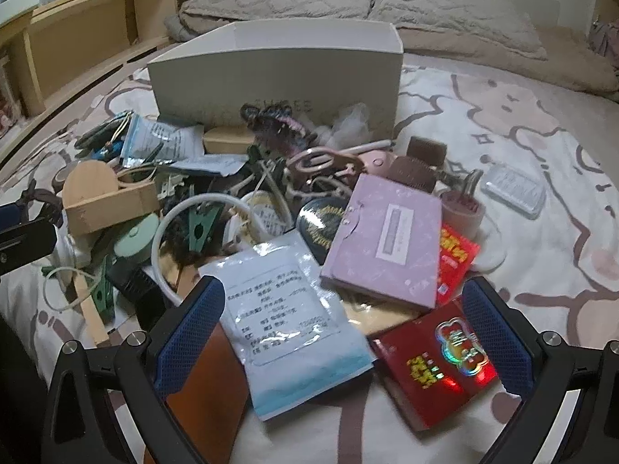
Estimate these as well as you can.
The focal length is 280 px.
Query: in the frame, does the red packet at (437,362) sit left or right of the open white box at (275,86)?
Result: right
Query: Horizontally in the photo, is the path from the lilac notebook at (383,244) to the open white box at (275,86) to the right or to the left?
Result: left
Query: If the red packet at (437,362) stays put, does the open white box at (275,86) need a nudge closer to the camera or farther from the camera to meet it?
Result: closer
Query: Which vertical direction in the frame gets the red packet at (437,362) over to the lilac notebook at (383,244)?
Result: up
Query: Judging by depth from the camera, is the open white box at (275,86) farther or closer than the lilac notebook at (383,244)?
Result: farther
Query: Is the width of the lilac notebook at (383,244) shorter than 3 centimeters? (yes/no)
Result: no
